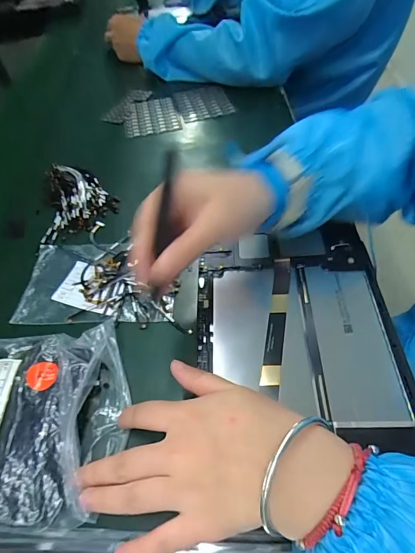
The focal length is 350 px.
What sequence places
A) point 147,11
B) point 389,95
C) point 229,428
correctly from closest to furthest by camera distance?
point 229,428 < point 389,95 < point 147,11

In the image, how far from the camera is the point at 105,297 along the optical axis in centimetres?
33.7

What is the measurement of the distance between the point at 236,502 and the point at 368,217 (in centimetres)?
24.4

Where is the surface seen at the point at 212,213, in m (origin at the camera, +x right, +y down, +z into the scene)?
(0.003, -0.041, 0.226)

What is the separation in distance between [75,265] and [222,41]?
1.404 feet

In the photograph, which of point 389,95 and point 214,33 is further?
point 214,33

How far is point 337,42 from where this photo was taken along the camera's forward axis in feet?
1.765

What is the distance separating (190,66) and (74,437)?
0.581 meters

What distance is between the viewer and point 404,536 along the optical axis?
5.83 inches

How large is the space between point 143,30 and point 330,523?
703mm

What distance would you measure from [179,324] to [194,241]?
0.115 m

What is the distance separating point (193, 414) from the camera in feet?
0.683

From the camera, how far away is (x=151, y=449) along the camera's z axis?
0.688 feet

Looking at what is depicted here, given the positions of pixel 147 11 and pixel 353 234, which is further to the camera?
pixel 147 11

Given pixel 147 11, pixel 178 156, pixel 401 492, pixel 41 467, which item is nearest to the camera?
pixel 401 492

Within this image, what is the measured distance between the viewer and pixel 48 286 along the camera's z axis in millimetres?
353

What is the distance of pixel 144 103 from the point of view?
22.36 inches

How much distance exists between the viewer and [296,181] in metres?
0.255

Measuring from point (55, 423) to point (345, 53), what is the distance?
0.659m

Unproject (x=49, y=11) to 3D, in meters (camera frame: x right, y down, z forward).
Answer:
(-0.404, -0.677, 0.884)

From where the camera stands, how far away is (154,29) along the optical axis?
58.0 centimetres

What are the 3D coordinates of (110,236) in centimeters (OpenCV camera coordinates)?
(-11.0, -4.5, 39.2)
